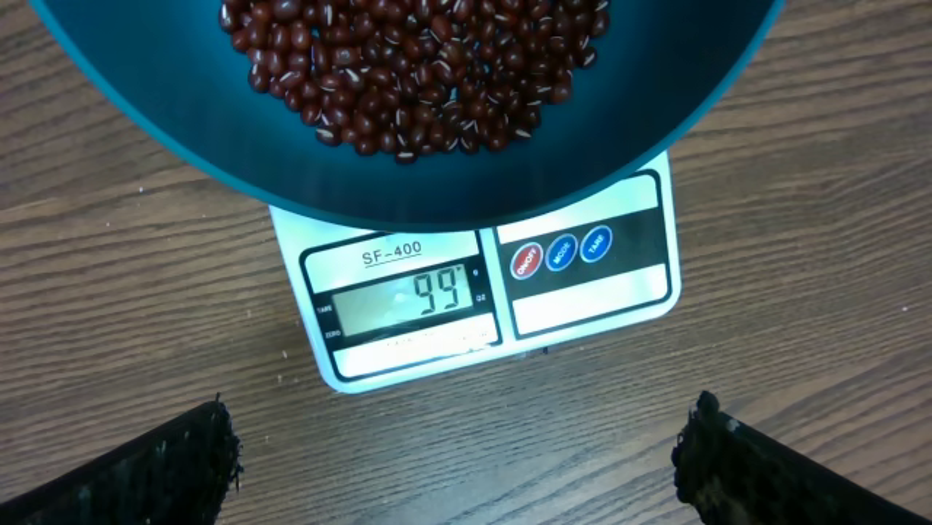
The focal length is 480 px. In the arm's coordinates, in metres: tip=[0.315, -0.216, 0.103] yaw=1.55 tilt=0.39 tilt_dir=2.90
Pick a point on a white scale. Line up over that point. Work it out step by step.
White scale: pixel (425, 304)
Spot straight below the gripper: (444, 330)
Gap right in the picture ≈ -0.008 m
Gap up in the picture ≈ 0.011 m
Picture right, in the arm's axes = (cos(yaw), sin(yaw)) = (cos(1.55), sin(1.55)) = (0.021, 1.000)
Picture up, in the arm's axes = (-sin(yaw), cos(yaw)) = (-1.000, 0.021)
Move = gap right · picture right + gap up · picture up = -0.008 · (0.021, 1.000) + 0.011 · (-1.000, 0.021) = (-0.011, -0.008) m
Goal = tip + move = (0.315, -0.216) + (-0.011, -0.008) = (0.304, -0.224) m
Distance to move = √((-0.011)² + (-0.008)²) = 0.014 m
Already lined up (within 0.02 m)? 0.014 < 0.02, so yes
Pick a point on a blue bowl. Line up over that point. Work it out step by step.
Blue bowl: pixel (150, 48)
Spot straight below the gripper: (444, 330)
Gap right in the picture ≈ -0.074 m
Gap up in the picture ≈ 0.082 m
Picture right, in the arm's axes = (cos(yaw), sin(yaw)) = (cos(1.55), sin(1.55)) = (0.021, 1.000)
Picture up, in the arm's axes = (-sin(yaw), cos(yaw)) = (-1.000, 0.021)
Move = gap right · picture right + gap up · picture up = -0.074 · (0.021, 1.000) + 0.082 · (-1.000, 0.021) = (-0.084, -0.072) m
Goal = tip + move = (0.315, -0.216) + (-0.084, -0.072) = (0.231, -0.288) m
Distance to move = √((-0.084)² + (-0.072)²) = 0.111 m
Already lined up (within 0.02 m)? 0.111 ≥ 0.02, so no
